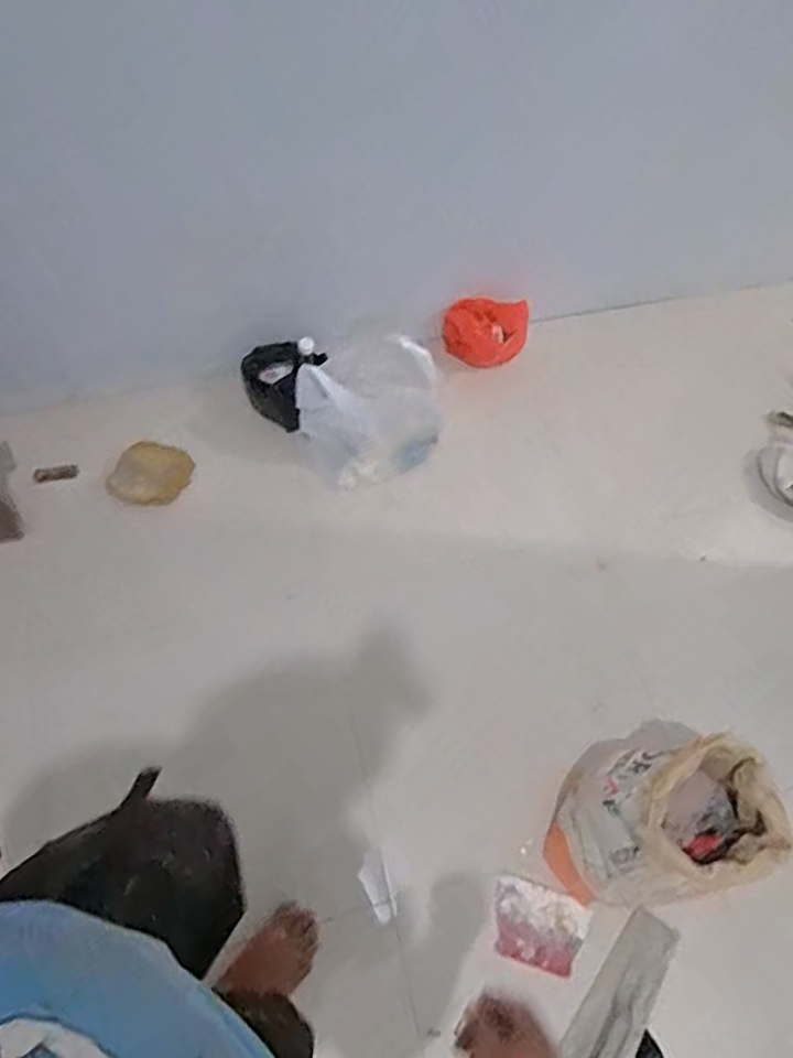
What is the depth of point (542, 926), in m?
1.24
